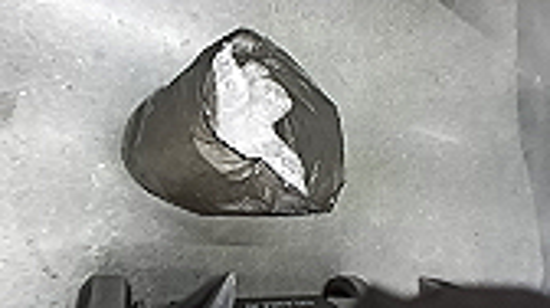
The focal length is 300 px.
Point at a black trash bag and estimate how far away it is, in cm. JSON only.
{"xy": [214, 178], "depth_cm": 39.6}
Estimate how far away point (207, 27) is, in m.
0.65
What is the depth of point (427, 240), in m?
1.10
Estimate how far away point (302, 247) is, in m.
0.80
